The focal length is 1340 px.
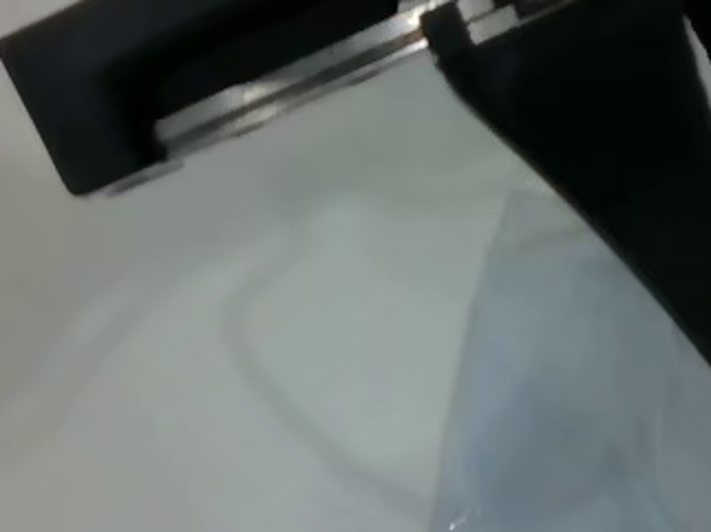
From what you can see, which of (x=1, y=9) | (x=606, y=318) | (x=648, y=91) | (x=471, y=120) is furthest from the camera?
(x=1, y=9)

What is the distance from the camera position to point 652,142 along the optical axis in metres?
0.152

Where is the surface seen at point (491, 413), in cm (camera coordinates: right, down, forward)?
(3.5, 3.8, 34.4)

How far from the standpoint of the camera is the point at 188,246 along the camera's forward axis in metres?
0.410

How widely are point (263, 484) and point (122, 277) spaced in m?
0.088

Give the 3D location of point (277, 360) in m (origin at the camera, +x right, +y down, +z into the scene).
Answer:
(-0.022, 0.027, 0.380)

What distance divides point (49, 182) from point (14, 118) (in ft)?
0.106

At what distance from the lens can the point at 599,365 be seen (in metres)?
0.334

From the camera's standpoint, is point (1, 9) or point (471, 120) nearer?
point (471, 120)

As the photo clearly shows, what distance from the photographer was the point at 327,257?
39.0 cm

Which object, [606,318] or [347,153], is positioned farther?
[347,153]

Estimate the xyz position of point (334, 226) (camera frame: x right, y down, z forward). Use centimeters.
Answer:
(-0.6, -1.1, 39.4)

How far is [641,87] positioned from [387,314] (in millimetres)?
227

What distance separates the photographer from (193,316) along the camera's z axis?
398mm

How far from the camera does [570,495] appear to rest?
326 millimetres

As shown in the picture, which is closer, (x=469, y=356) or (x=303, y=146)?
(x=469, y=356)

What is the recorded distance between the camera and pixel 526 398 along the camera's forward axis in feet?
1.118

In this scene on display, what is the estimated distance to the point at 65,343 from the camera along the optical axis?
411 mm

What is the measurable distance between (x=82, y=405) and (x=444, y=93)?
0.140 m

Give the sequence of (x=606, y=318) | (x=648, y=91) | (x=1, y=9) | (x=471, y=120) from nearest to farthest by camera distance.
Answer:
(x=648, y=91) → (x=606, y=318) → (x=471, y=120) → (x=1, y=9)

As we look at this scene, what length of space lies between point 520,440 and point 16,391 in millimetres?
159

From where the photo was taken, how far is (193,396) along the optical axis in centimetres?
38.5
